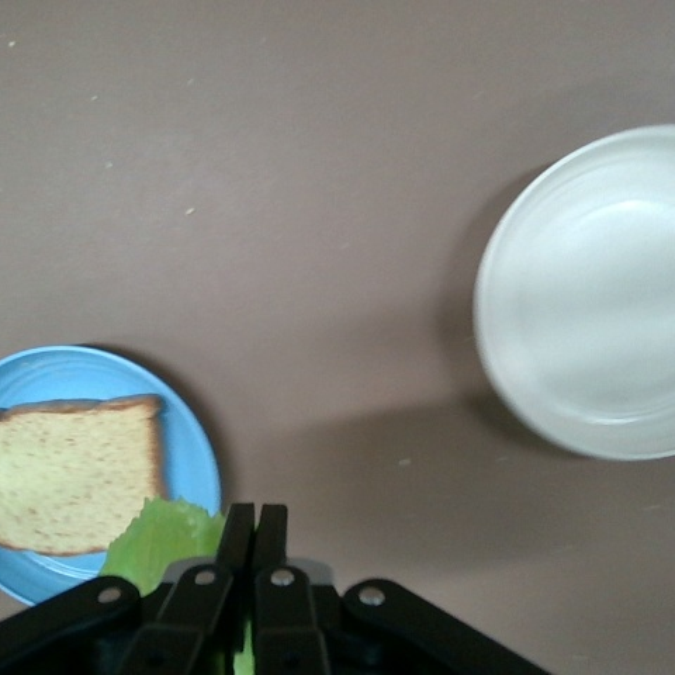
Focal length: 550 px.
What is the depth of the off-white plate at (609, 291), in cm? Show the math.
Actual size ~ 19.7 cm
Edges: (608, 137), (608, 457)
Apparent size = 457 - 137 = 320 px
Depth = focal length * actual size / apparent size = 550 * 19.7 / 320 = 33.9 cm
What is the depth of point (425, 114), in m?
0.342
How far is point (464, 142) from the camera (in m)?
0.343
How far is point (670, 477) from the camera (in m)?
0.370
